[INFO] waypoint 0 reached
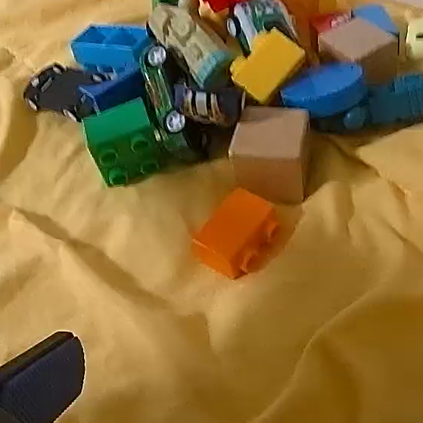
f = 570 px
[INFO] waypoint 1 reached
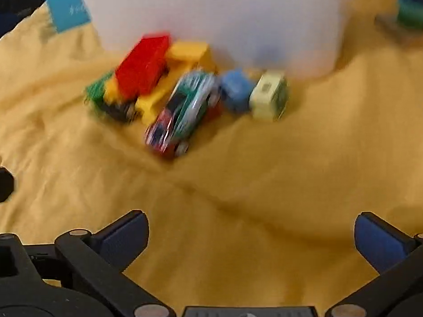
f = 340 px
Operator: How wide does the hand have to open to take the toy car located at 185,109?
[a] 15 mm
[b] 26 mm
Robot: [b] 26 mm
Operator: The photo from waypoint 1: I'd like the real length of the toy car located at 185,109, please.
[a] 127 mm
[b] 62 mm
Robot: [b] 62 mm
